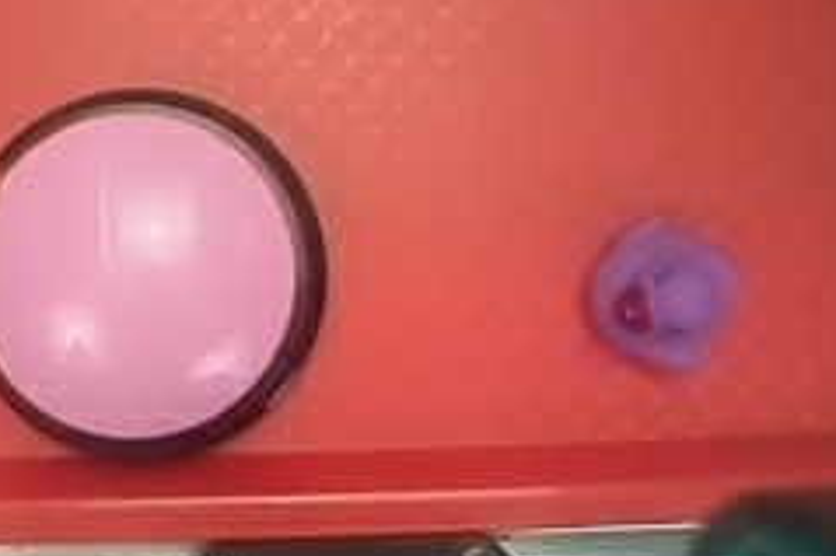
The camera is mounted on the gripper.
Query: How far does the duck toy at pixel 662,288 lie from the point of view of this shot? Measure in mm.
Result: around 268mm
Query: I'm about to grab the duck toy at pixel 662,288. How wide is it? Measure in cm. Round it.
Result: around 3cm
